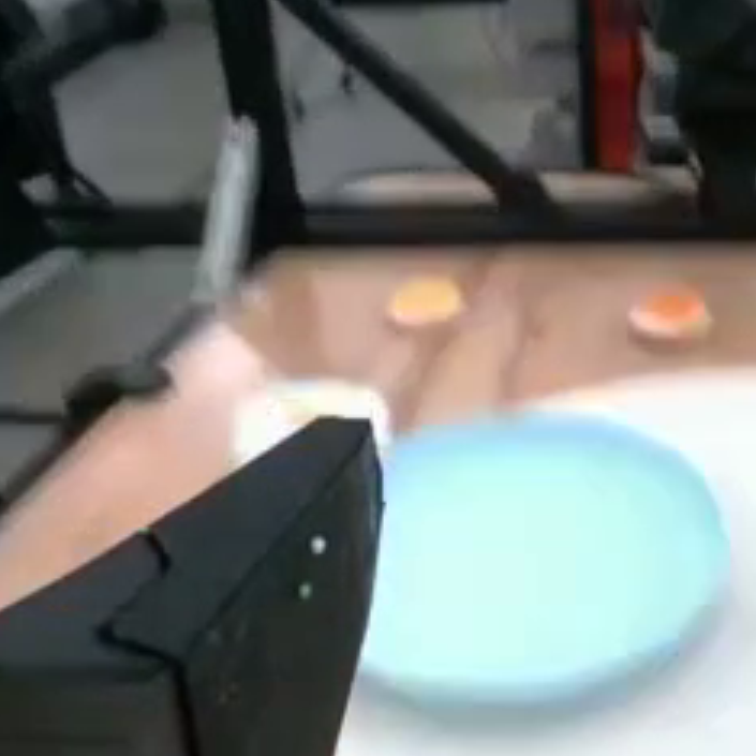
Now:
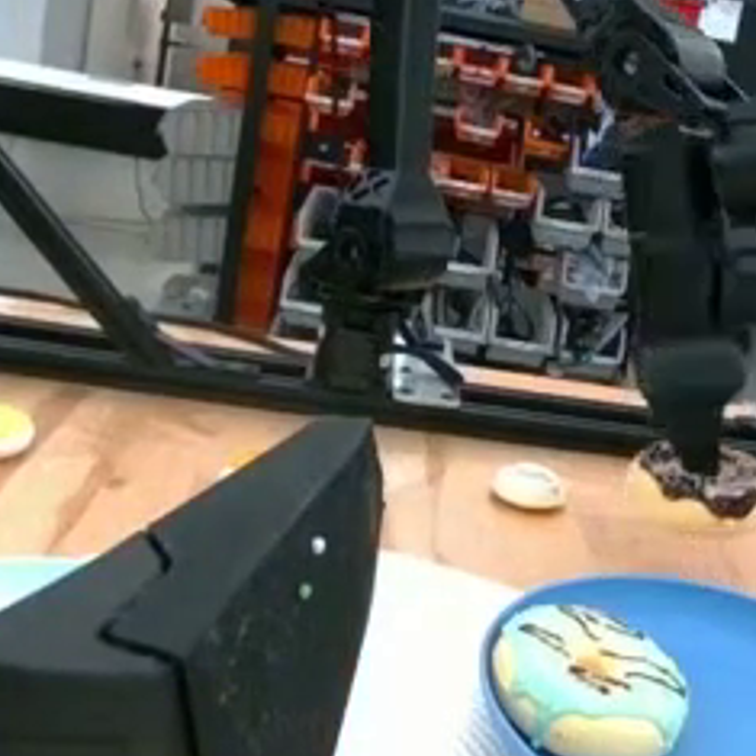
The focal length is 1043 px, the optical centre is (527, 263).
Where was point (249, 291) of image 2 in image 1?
[609, 115]
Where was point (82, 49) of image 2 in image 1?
out of view
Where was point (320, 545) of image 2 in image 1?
on the gripper
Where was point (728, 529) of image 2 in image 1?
out of view
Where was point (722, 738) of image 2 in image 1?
out of view
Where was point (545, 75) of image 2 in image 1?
out of view
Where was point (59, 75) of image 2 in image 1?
out of view
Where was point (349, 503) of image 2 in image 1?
on the gripper
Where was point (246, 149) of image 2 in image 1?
out of view
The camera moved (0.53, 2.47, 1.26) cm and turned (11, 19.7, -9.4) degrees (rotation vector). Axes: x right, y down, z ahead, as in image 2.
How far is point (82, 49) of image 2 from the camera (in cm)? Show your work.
In image 1: out of view, so can't triangulate
Depth by eye ~ 488.9 cm
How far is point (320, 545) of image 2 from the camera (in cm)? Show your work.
In image 1: it moves with the camera, so can't triangulate
Depth by eye ~ 8.0 cm
